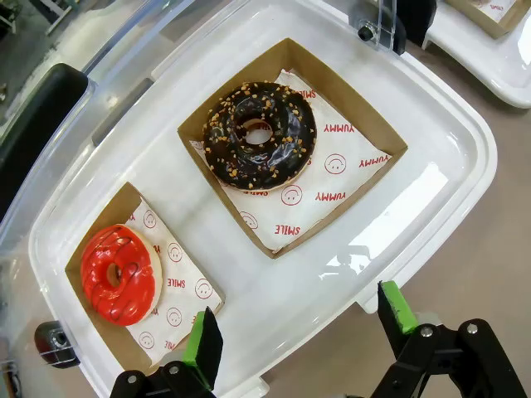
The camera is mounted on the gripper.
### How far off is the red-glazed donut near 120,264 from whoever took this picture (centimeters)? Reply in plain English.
The red-glazed donut near 120,264 has a depth from the camera of 24.1 cm.

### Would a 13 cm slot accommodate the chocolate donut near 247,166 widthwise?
Yes.

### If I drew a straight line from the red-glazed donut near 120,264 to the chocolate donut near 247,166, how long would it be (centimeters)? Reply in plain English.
The red-glazed donut near 120,264 and the chocolate donut near 247,166 sit about 14.2 cm from each other.

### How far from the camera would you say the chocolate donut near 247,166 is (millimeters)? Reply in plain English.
The depth of the chocolate donut near 247,166 is 222 mm.

